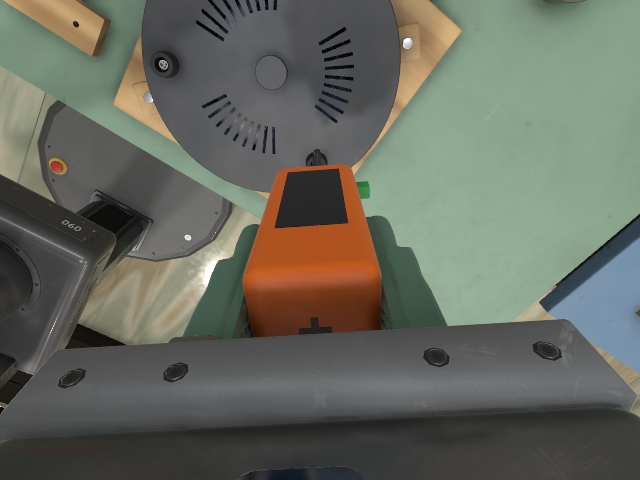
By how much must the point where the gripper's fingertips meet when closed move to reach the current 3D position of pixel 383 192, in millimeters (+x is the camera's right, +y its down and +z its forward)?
(82, -60, 295)

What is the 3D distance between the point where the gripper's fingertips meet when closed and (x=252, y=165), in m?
0.220

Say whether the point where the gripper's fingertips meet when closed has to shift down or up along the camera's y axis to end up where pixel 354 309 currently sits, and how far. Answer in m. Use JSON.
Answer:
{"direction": "down", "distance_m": 0.021}

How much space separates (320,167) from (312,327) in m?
0.101

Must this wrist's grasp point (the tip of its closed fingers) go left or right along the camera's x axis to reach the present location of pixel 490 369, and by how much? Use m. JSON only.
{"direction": "right", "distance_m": 0.033}

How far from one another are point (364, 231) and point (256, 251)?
37 mm

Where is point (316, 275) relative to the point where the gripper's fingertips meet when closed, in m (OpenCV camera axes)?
(0.001, 0.010, -0.061)

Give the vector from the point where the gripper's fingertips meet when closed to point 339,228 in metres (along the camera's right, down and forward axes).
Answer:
(0.008, -0.004, -0.040)

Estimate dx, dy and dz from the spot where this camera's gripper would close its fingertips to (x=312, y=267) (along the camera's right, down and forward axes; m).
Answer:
(-0.001, 0.008, -0.060)

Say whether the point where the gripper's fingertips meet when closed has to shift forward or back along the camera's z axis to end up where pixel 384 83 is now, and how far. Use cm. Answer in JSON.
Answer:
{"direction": "forward", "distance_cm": 16.2}

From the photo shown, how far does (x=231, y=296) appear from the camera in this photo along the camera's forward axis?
0.368 ft

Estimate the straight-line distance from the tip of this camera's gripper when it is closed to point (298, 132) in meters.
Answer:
0.210

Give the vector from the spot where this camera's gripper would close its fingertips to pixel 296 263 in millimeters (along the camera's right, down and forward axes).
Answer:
(-5, 7, -58)

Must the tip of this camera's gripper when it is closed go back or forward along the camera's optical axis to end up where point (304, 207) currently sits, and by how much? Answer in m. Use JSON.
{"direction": "back", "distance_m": 0.022}

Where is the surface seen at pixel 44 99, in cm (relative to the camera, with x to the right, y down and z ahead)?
(-89.7, -45.8, 117.7)

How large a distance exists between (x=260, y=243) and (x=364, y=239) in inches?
1.35

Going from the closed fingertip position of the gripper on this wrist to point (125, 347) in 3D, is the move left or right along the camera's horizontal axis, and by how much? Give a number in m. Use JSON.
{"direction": "left", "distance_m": 0.040}

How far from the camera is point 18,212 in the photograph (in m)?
0.506

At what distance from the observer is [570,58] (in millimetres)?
389

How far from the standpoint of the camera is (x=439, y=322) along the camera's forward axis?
0.312 ft
